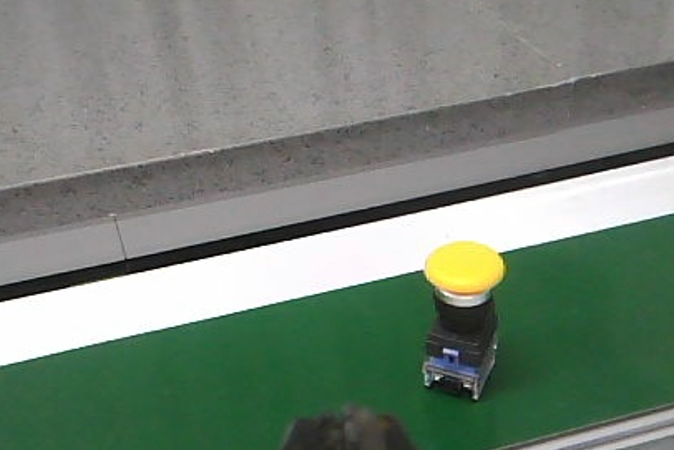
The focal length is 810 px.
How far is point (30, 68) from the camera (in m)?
0.745
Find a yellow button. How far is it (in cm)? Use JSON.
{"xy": [463, 266], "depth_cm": 38.3}
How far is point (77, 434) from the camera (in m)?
0.419
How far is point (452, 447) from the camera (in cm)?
39.4
